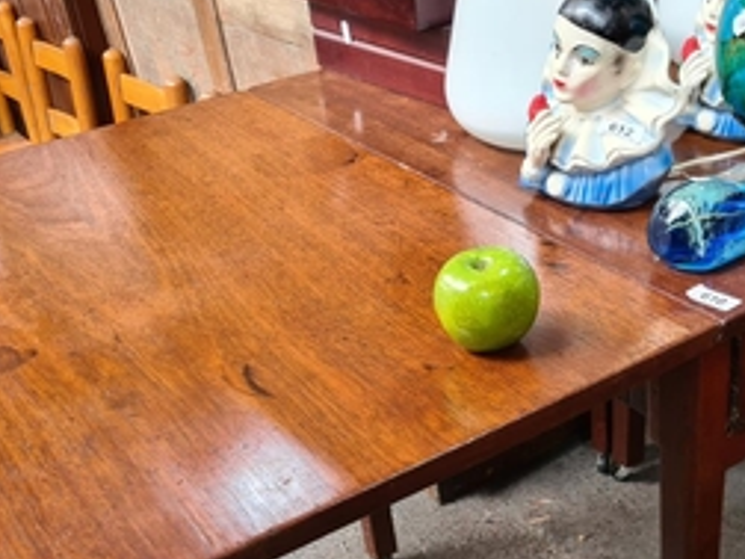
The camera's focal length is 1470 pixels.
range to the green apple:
97.8 cm.
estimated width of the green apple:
6.9 cm.
